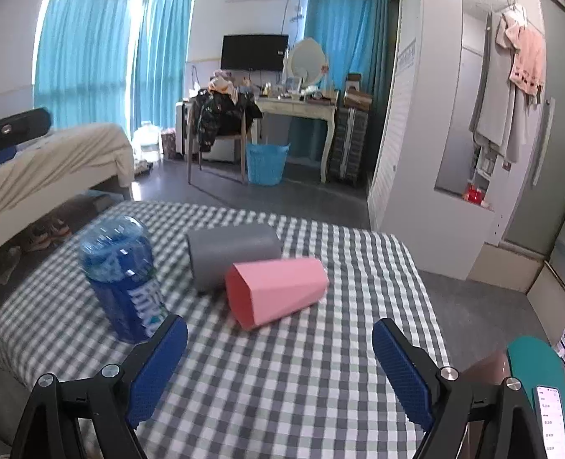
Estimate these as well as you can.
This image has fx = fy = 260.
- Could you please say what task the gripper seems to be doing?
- Reaching to pick up tabletop objects
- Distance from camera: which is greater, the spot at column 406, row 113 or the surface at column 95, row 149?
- the surface at column 95, row 149
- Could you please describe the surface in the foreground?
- A table with a checked cloth
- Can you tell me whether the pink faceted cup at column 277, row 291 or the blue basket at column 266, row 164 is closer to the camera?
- the pink faceted cup
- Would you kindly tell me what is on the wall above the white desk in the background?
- A black screen
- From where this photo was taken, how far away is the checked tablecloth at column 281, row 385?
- 19.6 centimetres
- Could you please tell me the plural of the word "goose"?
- Geese
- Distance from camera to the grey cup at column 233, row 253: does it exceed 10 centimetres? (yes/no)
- yes
